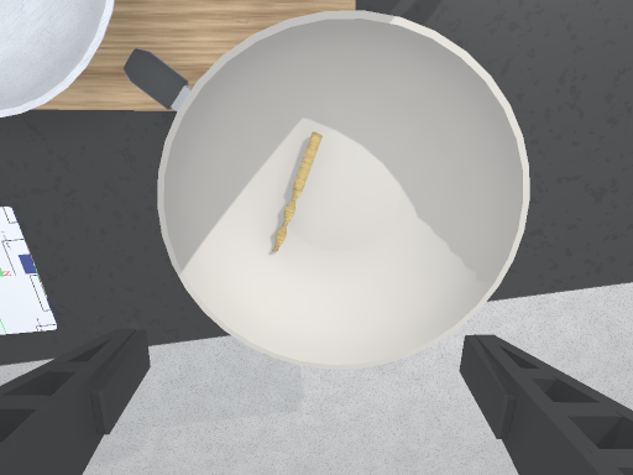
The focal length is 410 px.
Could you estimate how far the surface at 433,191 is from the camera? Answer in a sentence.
The camera is 234 millimeters from the surface at 433,191.
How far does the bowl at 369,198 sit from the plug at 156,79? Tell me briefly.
Around 129 millimeters, point to point.
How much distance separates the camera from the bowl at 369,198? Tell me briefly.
Estimated at 240 millimeters.
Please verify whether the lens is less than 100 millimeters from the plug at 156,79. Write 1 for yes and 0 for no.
0
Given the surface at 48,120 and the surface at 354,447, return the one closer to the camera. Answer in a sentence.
The surface at 48,120 is nearer.
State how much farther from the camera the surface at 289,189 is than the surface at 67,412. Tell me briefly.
Approximately 168 millimeters.
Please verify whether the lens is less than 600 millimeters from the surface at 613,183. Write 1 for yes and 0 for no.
1
